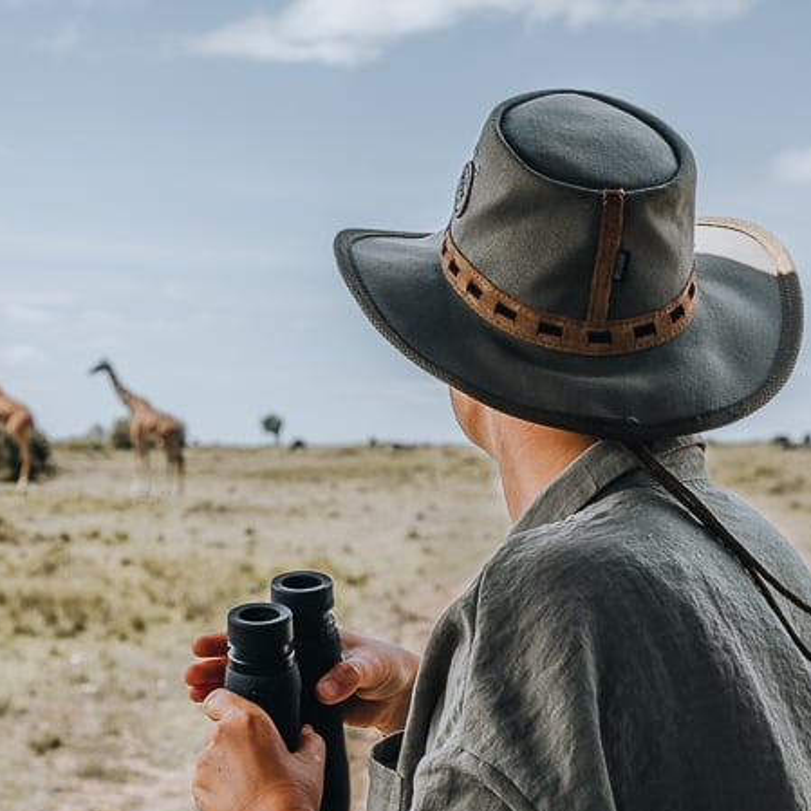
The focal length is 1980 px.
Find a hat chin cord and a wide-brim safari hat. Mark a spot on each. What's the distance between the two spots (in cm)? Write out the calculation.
Hat chin cord: at (746, 562), depth ≈ 137.9 cm
Wide-brim safari hat: at (584, 279), depth ≈ 144.9 cm
Difference in the image plane ≈ 22.8 cm
Depth difference = 144.9 - 137.9 = 7.0 cm
Straight-line distance = √(difference in the image plane² + depth difference²) = √(22.8² + 7.0²) = 23.9 cm
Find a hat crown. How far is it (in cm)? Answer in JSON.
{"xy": [566, 203], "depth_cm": 143.7}
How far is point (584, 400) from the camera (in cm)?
141.6
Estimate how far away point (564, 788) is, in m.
1.27
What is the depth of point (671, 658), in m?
1.30
